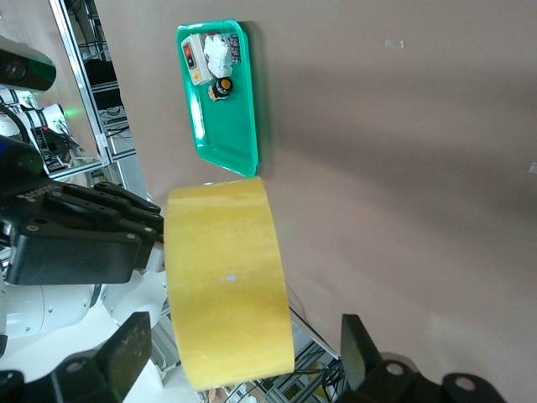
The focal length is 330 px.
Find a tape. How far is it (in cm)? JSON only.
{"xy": [224, 273], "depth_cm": 14.5}
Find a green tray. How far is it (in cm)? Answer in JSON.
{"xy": [222, 125], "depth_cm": 82.7}
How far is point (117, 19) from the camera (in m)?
1.076
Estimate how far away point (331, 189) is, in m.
0.637
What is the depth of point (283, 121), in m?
0.665
